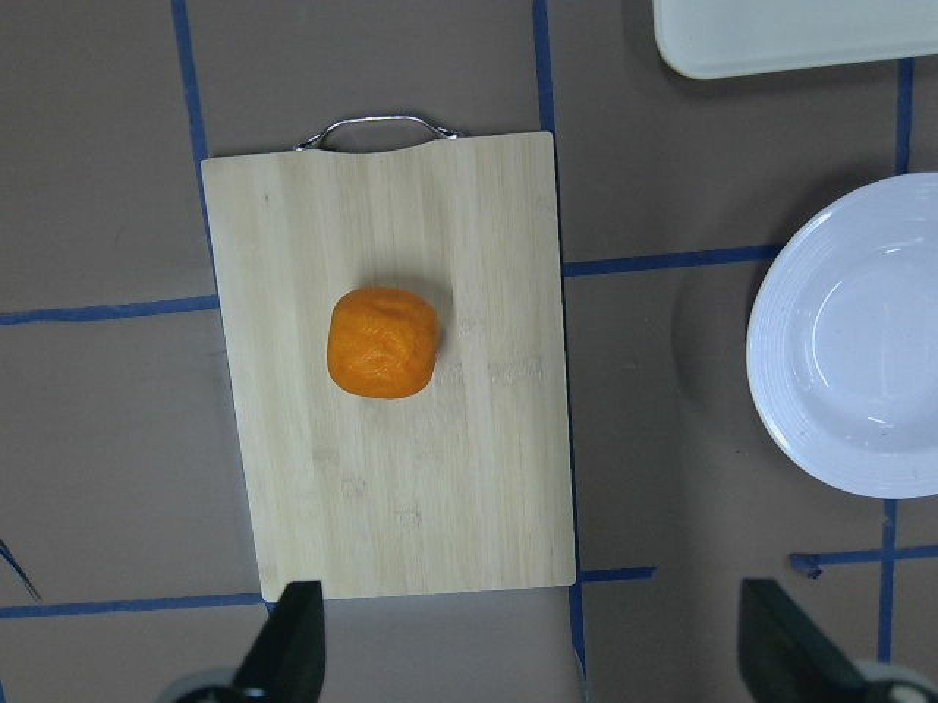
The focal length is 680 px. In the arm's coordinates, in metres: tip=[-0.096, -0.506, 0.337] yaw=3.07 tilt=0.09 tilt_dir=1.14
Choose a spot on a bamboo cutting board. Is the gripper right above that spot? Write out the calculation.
Bamboo cutting board: at (434, 491)
Where the gripper would land: (504, 349)
Error right in the image ≈ -0.052 m
Error up in the image ≈ -0.107 m
Image right, in the arm's axes = (cos(yaw), sin(yaw)) = (cos(3.07), sin(3.07)) = (-0.997, 0.072)
Image up, in the arm's axes = (-sin(yaw), cos(yaw)) = (-0.072, -0.997)
Move = error right * image right + error up * image up = -0.052 * (-0.997, 0.072) + (-0.107) * (-0.072, -0.997) = (0.060, 0.103) m
New position = tip + move = (-0.096, -0.506) + (0.060, 0.103) = (-0.036, -0.403) m
Distance to move = sqrt(0.060^2 + 0.103^2) = 0.119 m
Lined up (within 0.02 m)? 0.119 >= 0.02, so no
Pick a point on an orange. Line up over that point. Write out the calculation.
Orange: at (386, 328)
Where the gripper would land: (504, 349)
Error right in the image ≈ -0.074 m
Error up in the image ≈ 0.024 m
Image right, in the arm's axes = (cos(yaw), sin(yaw)) = (cos(3.07), sin(3.07)) = (-0.997, 0.072)
Image up, in the arm's axes = (-sin(yaw), cos(yaw)) = (-0.072, -0.997)
Move = error right * image right + error up * image up = -0.074 * (-0.997, 0.072) + 0.024 * (-0.072, -0.997) = (0.072, -0.029) m
New position = tip + move = (-0.096, -0.506) + (0.072, -0.029) = (-0.024, -0.535) m
Distance to move = sqrt(0.072^2 + (-0.029)^2) = 0.078 m
Lined up to begin with (within 0.02 m)? 0.078 >= 0.02, so no
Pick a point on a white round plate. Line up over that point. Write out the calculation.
White round plate: at (842, 344)
Where the gripper would land: (504, 349)
Error right in the image ≈ 0.238 m
Error up in the image ≈ 0.000 m
Image right, in the arm's axes = (cos(yaw), sin(yaw)) = (cos(3.07), sin(3.07)) = (-0.997, 0.072)
Image up, in the arm's axes = (-sin(yaw), cos(yaw)) = (-0.072, -0.997)
Move = error right * image right + error up * image up = 0.238 * (-0.997, 0.072) + 0.000 * (-0.072, -0.997) = (-0.237, 0.017) m
New position = tip + move = (-0.096, -0.506) + (-0.237, 0.017) = (-0.333, -0.489) m
Distance to move = sqrt((-0.237)^2 + 0.017^2) = 0.238 m
Lined up to begin with (within 0.02 m)? 0.238 >= 0.02, so no
